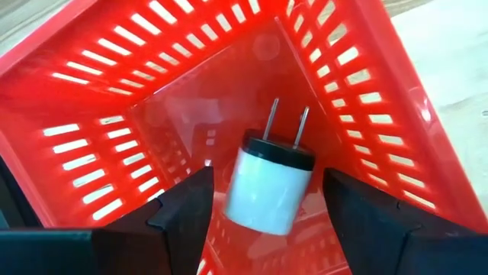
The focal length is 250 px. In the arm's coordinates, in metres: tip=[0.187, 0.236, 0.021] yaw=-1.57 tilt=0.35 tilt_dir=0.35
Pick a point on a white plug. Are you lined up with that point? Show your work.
White plug: at (271, 190)
Where the gripper would land: (268, 182)
Gap right in the image ≈ 0.002 m
Gap up in the image ≈ -0.001 m
Image right, in the arm's axes = (cos(yaw), sin(yaw)) = (cos(-1.57), sin(-1.57)) = (0.001, -1.000)
Image up, in the arm's axes = (-sin(yaw), cos(yaw)) = (1.000, 0.001)
Move = gap right × image right + gap up × image up = 0.002 × (0.001, -1.000) + (-0.001) × (1.000, 0.001) = (-0.001, -0.002) m
Target = tip + move = (0.187, 0.236) + (-0.001, -0.002) = (0.186, 0.234) m
Length of the move = √((-0.001)² + (-0.002)²) = 0.002 m
Lined up (within 0.02 m)? 0.002 < 0.02, so yes
